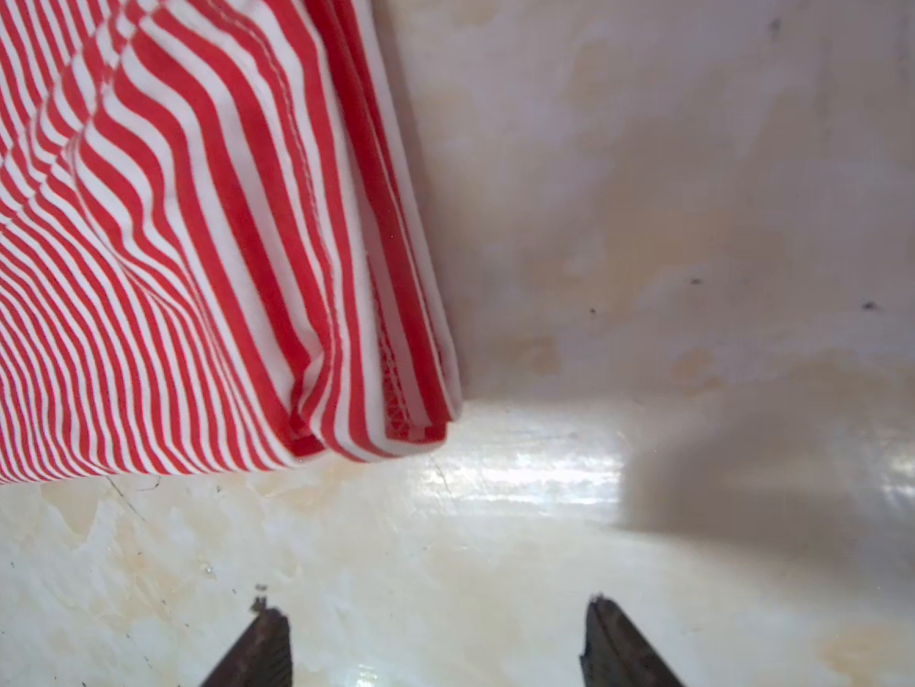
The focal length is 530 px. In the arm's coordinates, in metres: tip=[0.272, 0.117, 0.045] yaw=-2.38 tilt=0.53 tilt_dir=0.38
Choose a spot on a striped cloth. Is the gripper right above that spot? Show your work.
Striped cloth: at (61, 224)
Going straight down, the gripper lands at: (503, 522)
Error right in the image ≈ -0.142 m
Error up in the image ≈ 0.060 m
Image right, in the arm's axes = (cos(yaw), sin(yaw)) = (cos(-2.38), sin(-2.38)) = (-0.724, -0.690)
Image up, in the arm's axes = (-sin(yaw), cos(yaw)) = (0.690, -0.724)
Move = error right × image right + error up × image up = -0.142 × (-0.724, -0.690) + 0.060 × (0.690, -0.724) = (0.144, 0.055) m
New position = tip + move = (0.272, 0.117) + (0.144, 0.055) = (0.416, 0.172) m
Distance to move = √(0.144² + 0.055²) = 0.154 m
Lined up (within 0.02 m)? 0.154 ≥ 0.02, so no
